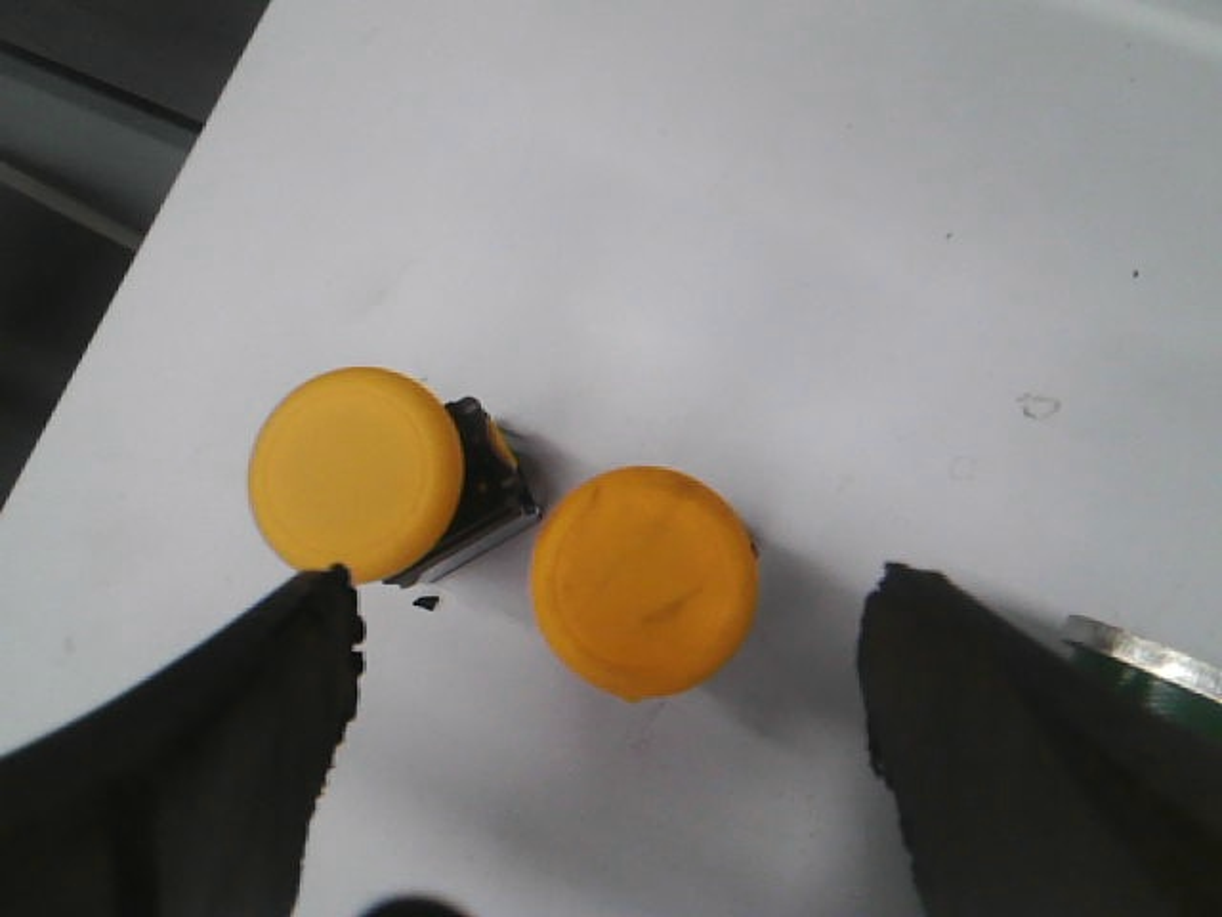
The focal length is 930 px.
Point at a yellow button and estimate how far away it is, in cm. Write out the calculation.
Position in the image: (358, 453)
Endpoints: (255, 449), (458, 495)
Apparent size = √((458 − 255)² + (495 − 449)²) = 208 px
Physical size ≈ 3.7 cm
Distance = focal length × physical size / apparent size = 930 × 3.7 / 208 = 16.5 cm
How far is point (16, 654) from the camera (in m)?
0.24
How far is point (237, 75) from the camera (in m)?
0.27
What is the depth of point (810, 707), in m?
0.22
